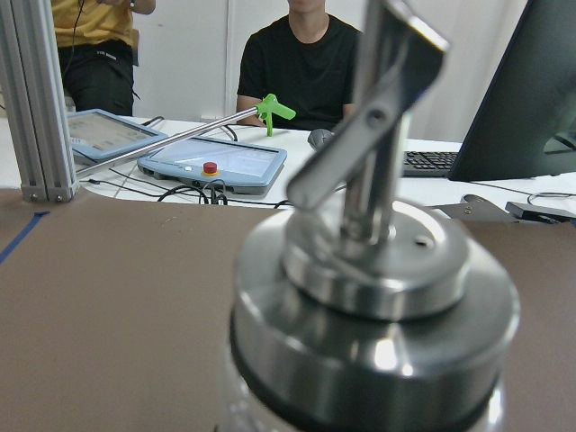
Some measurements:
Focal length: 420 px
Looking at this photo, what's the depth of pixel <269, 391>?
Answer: 130 millimetres
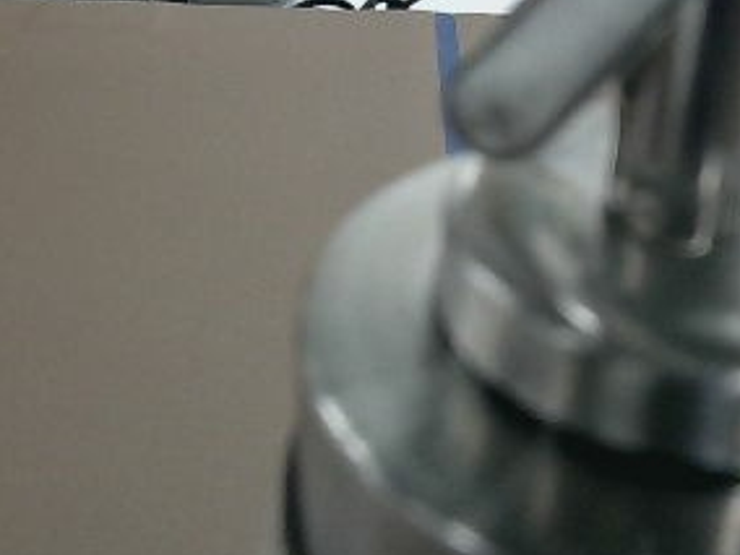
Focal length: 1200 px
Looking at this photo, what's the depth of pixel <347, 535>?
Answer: 132 millimetres
